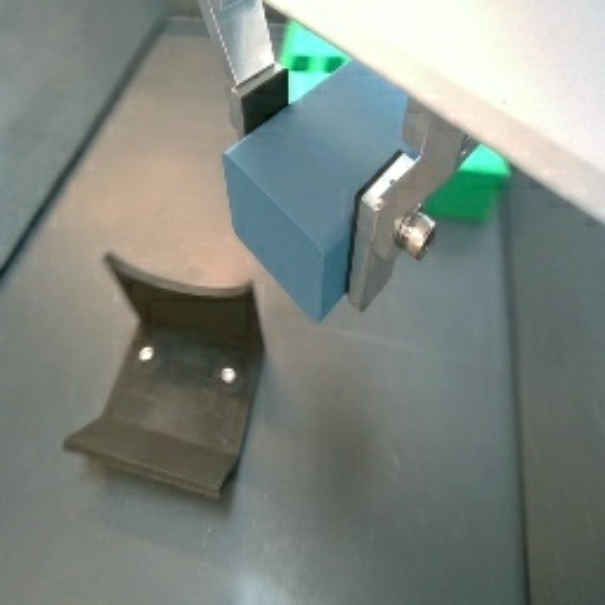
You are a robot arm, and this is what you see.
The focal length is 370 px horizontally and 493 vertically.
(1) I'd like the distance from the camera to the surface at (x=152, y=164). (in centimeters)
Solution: 44.0 cm
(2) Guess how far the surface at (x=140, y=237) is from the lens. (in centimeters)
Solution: 39.2 cm
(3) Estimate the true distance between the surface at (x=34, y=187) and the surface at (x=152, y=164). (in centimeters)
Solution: 12.9 cm
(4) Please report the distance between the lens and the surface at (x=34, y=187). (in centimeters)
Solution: 41.1 cm
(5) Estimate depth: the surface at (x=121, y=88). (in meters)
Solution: 0.512 m
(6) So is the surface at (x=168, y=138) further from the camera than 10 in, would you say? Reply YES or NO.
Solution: YES
